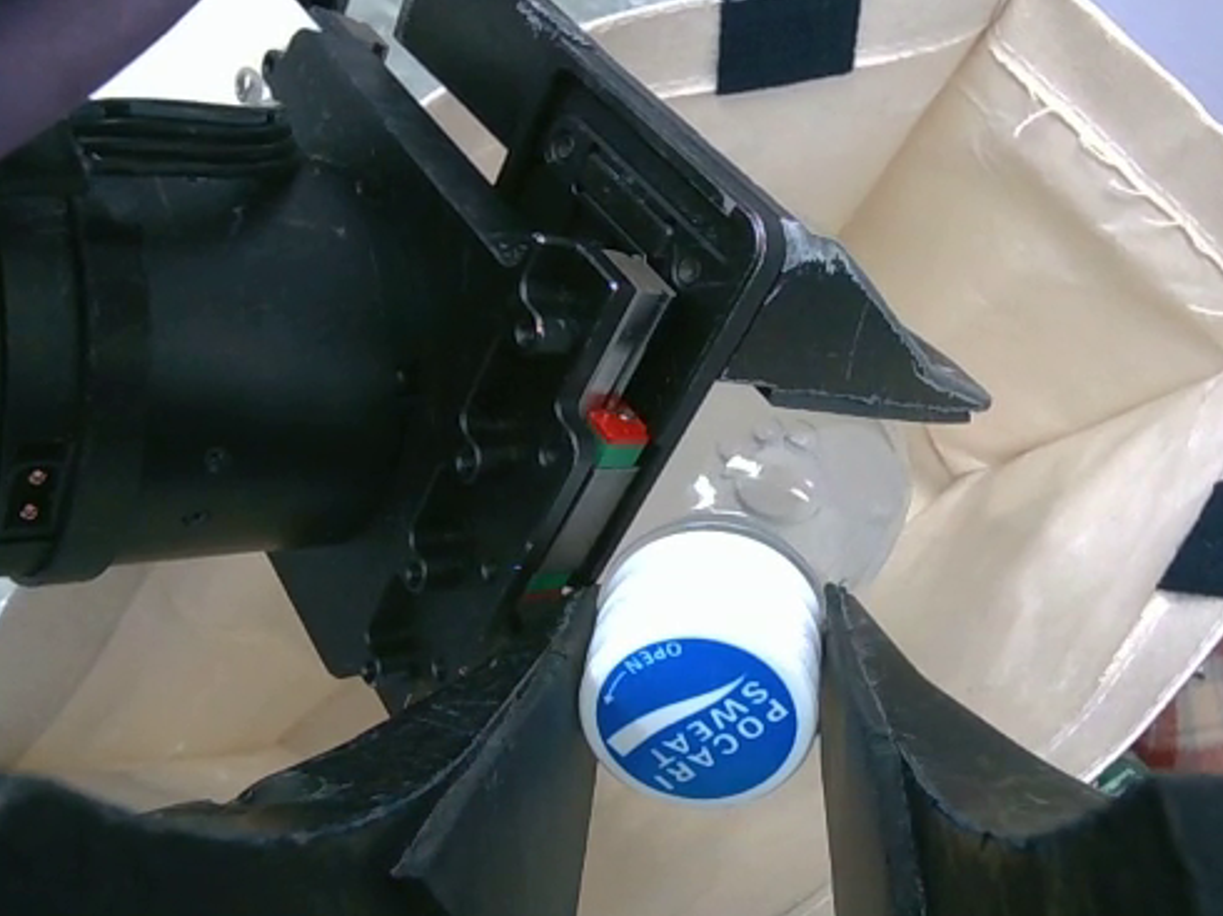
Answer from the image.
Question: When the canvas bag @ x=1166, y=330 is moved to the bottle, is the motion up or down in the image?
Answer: down

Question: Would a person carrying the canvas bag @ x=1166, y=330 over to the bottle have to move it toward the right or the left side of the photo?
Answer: left

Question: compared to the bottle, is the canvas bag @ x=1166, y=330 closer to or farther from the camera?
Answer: farther

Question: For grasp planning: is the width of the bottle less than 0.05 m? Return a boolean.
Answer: true

